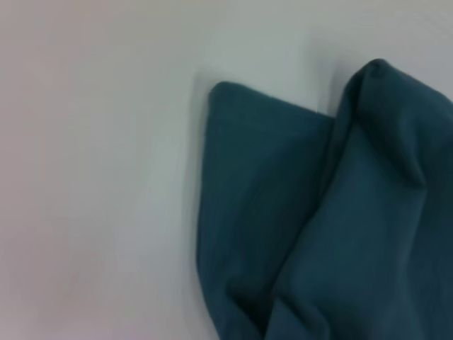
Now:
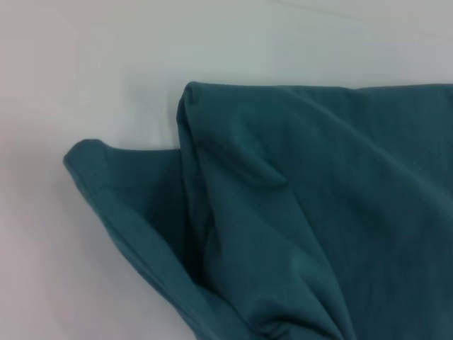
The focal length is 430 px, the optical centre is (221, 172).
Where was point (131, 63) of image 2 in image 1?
[301, 33]
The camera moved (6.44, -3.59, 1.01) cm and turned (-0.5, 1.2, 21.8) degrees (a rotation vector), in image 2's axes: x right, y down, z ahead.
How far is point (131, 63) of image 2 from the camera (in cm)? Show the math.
Same point in image 1: (301, 33)
Lens distortion: small
Without the rotation = (301, 33) rotated by (0.5, -1.2, -21.8) degrees = (234, 11)
Parallax in x = 234 − 131 = 103 px
Pixels from centre = 234 − 221 = 13 px
Depth = (focal length × move right − pixels from centre × move ahead) / parallax = (430 × 6.44 − 13 × 1.01) / 103 = (2769.2 − 13.13) / 103 = 2756.07 / 103 = 26.8 cm
